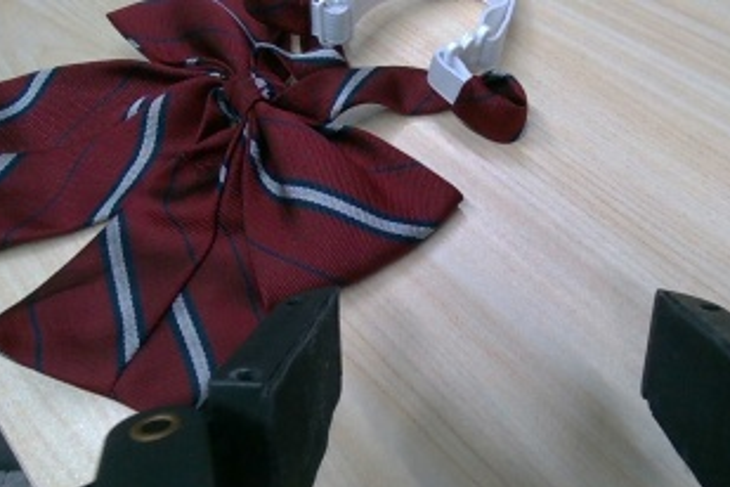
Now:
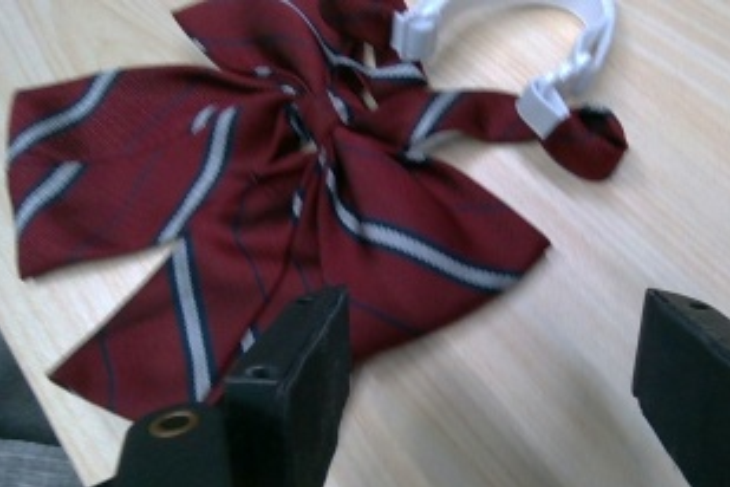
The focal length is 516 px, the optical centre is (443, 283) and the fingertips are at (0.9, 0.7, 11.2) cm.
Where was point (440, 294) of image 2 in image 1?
[361, 246]
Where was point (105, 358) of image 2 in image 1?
[33, 322]
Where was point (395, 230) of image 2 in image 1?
[316, 190]
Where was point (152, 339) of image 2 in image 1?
[82, 304]
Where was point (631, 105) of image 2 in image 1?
[537, 76]
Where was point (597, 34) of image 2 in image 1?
[501, 13]
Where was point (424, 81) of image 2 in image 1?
[343, 62]
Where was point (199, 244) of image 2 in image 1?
[131, 219]
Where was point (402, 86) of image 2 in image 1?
[321, 66]
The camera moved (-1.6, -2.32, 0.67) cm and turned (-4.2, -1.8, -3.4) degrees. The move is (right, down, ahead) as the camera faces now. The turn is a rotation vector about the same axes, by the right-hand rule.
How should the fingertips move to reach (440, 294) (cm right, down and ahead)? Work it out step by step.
Same point in image 1: (361, 246)
Lens distortion: small
Without the rotation = (361, 246) rotated by (4.2, 1.8, 3.4) degrees = (380, 204)
Shift in y = 204 - 294 = -90 px
Pixels from centre = 204 - 283 = -79 px
Depth = (focal length · move down - pixels from centre · move ahead) / shift = (516 · (-2.32) - (-79) · 0.67) / (-90) = (-1197.12 - (-52.93)) / (-90) = -1144.19 / (-90) = 12.7 cm
Right of the camera = (x - centre x) · depth / focal length = (440 - 443) · 12.7 / 516 = -0.1 cm
Down from the camera = (y - centre y) · depth / focal length = (294 - 283) · 12.7 / 516 = 0.3 cm
From the fingertips = (right, down, depth) - fingertips = (-0.1, 0.3, 12.7) - (0.9, 0.7, 11.2) = (-1.0, -0.4, 1.5) cm
Between the fingers? no
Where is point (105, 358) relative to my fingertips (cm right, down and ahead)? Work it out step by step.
Same point in image 1: (33, 322)
Lens distortion: small
Without the rotation = (33, 322) rotated by (4.2, 1.8, 3.4) degrees = (59, 260)
Shift in y = 260 - 358 = -98 px
Pixels from centre = 260 - 283 = -23 px
Depth = (focal length · move down - pixels from centre · move ahead) / shift = (516 · (-2.32) - (-23) · 0.67) / (-98) = (-1197.12 - (-15.41)) / (-98) = -1181.71 / (-98) = 12.1 cm
Right of the camera ≈ -8.1 cm
Down from the camera ≈ 1.8 cm
From the fingertips = (right, down, depth) - fingertips = (-8.1, 1.8, 12.1) - (0.9, 0.7, 11.2) = (-9.0, 1.1, 0.9) cm
Between the fingers? no
